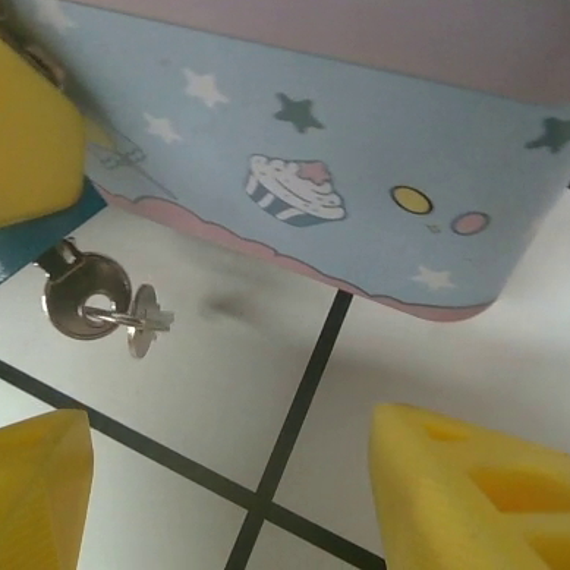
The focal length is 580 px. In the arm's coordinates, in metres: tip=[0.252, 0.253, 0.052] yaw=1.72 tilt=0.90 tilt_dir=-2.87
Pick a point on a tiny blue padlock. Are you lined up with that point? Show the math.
Tiny blue padlock: at (18, 249)
Spot straight below the gripper: (257, 452)
Offset right in the image ≈ -0.027 m
Offset up in the image ≈ 0.024 m
Image right, in the arm's axes = (cos(yaw), sin(yaw)) = (cos(1.72), sin(1.72)) = (-0.149, 0.989)
Image up, in the arm's axes = (-sin(yaw), cos(yaw)) = (-0.989, -0.149)
Move = offset right × image right + offset up × image up = -0.027 × (-0.149, 0.989) + 0.024 × (-0.989, -0.149) = (-0.020, -0.030) m
New position = tip + move = (0.252, 0.253) + (-0.020, -0.030) = (0.232, 0.223) m
Distance to move = √((-0.020)² + (-0.030)²) = 0.036 m
Lined up (within 0.02 m)? 0.036 ≥ 0.02, so no
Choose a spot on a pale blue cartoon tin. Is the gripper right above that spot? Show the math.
Pale blue cartoon tin: at (334, 145)
Spot straight below the gripper: (257, 452)
Offset right in the image ≈ 0.020 m
Offset up in the image ≈ 0.034 m
Image right, in the arm's axes = (cos(yaw), sin(yaw)) = (cos(1.72), sin(1.72)) = (-0.149, 0.989)
Image up, in the arm's axes = (-sin(yaw), cos(yaw)) = (-0.989, -0.149)
Move = offset right × image right + offset up × image up = 0.020 × (-0.149, 0.989) + 0.034 × (-0.989, -0.149) = (-0.037, 0.015) m
New position = tip + move = (0.252, 0.253) + (-0.037, 0.015) = (0.215, 0.268) m
Distance to move = √((-0.037)² + 0.015²) = 0.040 m
Lined up (within 0.02 m)? 0.040 ≥ 0.02, so no
